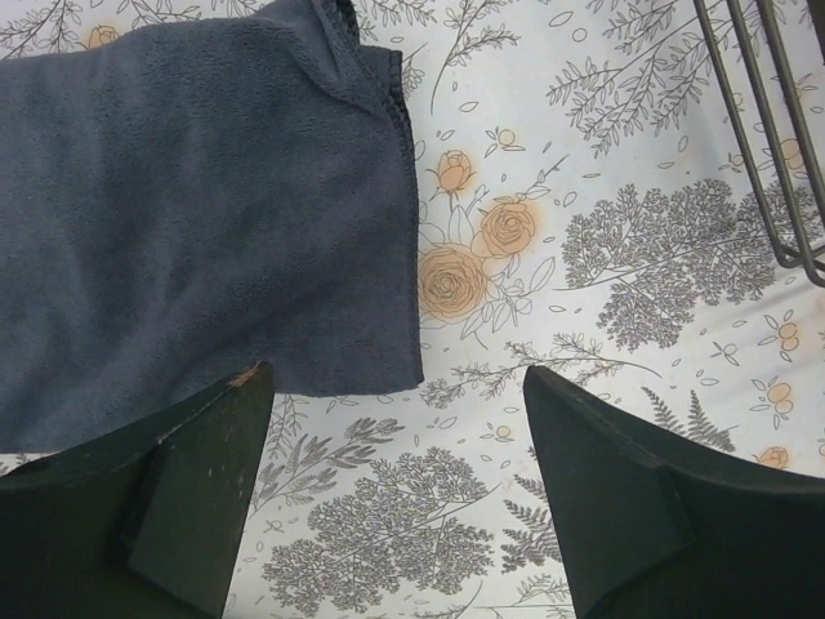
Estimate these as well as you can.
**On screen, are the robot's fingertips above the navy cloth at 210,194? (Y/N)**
N.

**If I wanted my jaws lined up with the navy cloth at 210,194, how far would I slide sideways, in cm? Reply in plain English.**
The left-right offset of the navy cloth at 210,194 with respect to the end effector is 8.9cm left.

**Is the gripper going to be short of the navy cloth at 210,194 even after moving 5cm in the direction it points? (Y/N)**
Y

